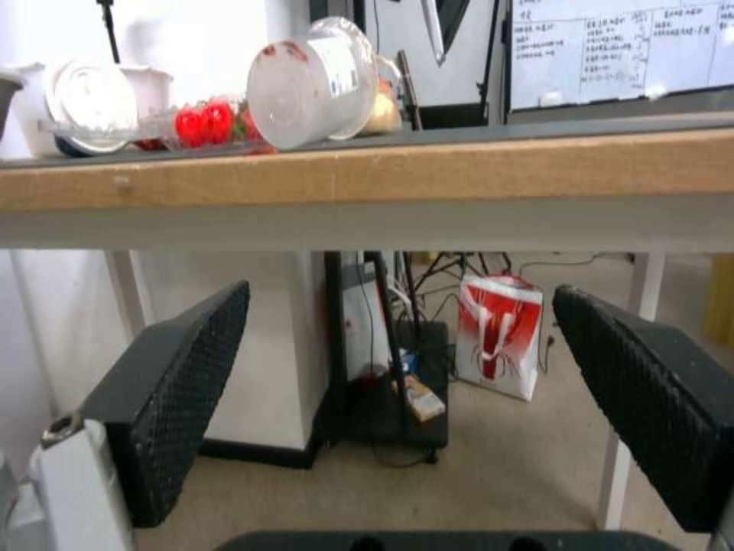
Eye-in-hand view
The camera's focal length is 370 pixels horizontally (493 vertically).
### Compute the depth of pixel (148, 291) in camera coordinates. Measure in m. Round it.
It's 1.04 m away.

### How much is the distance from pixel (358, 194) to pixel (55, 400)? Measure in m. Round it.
About 1.50 m apart.

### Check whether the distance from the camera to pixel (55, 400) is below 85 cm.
no

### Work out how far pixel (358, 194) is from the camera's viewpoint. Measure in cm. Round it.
20 cm or so.

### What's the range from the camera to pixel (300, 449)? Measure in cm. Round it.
The camera is 107 cm from pixel (300, 449).

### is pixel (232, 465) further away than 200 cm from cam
no

